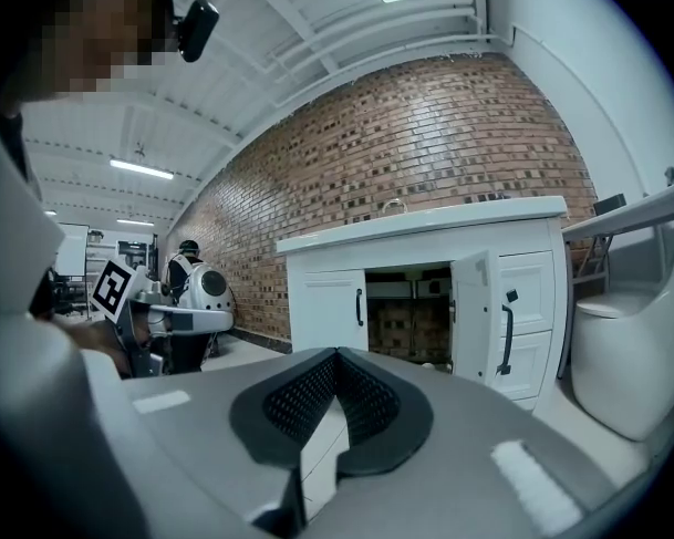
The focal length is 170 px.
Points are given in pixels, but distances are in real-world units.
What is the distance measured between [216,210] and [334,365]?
2894 mm

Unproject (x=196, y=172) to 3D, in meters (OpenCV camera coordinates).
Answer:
(-2.846, -1.962, 2.491)

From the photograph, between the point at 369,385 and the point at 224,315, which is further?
the point at 224,315

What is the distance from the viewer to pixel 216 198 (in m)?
2.16

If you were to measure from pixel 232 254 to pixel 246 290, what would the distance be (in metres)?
0.52

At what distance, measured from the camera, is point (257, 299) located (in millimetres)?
1589

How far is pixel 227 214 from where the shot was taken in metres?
1.94

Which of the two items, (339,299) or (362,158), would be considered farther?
(362,158)

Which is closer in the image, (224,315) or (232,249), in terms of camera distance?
(224,315)

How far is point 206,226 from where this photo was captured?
7.707 feet

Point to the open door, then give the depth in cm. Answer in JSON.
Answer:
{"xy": [475, 323], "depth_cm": 22.8}

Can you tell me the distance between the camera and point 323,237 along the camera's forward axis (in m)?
0.57

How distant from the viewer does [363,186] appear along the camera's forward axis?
1015mm

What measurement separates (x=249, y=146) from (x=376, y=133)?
5.817 ft

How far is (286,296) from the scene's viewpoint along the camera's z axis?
4.510 ft

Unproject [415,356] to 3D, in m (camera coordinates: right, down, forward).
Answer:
(0.442, 0.494, 0.833)

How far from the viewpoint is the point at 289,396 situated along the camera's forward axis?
0.201 ft

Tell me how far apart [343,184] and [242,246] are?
51.29 inches
